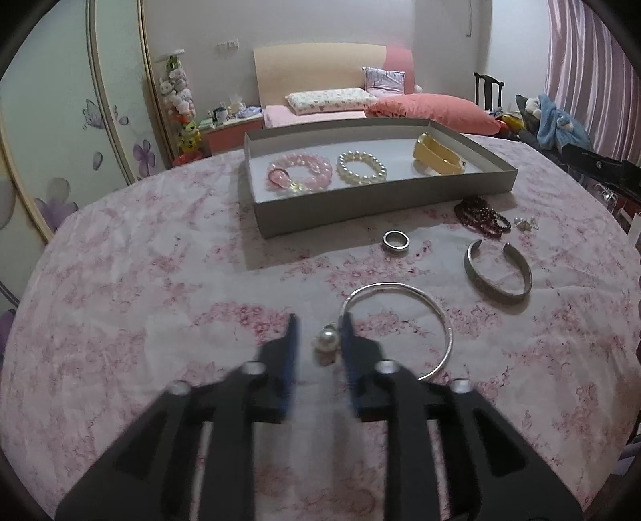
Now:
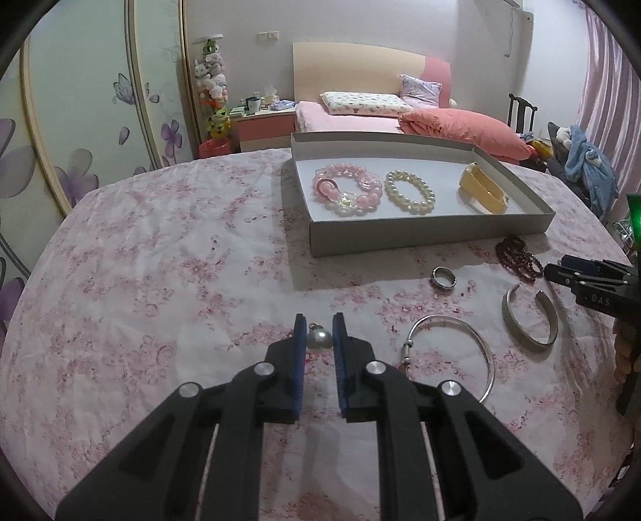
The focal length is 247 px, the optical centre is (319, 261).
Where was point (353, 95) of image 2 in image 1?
[317, 93]
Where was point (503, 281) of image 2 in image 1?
[463, 238]
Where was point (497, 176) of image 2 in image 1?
[453, 145]
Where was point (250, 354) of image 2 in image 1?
[207, 331]
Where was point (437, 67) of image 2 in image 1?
[398, 56]
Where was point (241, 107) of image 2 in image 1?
[209, 119]
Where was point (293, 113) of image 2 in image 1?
[261, 119]
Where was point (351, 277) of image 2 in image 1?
[300, 251]
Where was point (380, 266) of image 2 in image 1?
[329, 238]
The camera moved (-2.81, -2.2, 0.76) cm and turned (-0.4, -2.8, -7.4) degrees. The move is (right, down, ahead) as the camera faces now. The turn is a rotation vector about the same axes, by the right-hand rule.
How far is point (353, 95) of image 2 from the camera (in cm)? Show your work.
In image 1: (317, 93)
Lens distortion: too large to triangulate
Estimated depth ≈ 162.1 cm
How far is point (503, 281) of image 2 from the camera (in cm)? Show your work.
In image 1: (463, 238)
Lens distortion: too large to triangulate
Estimated depth ≈ 17.9 cm
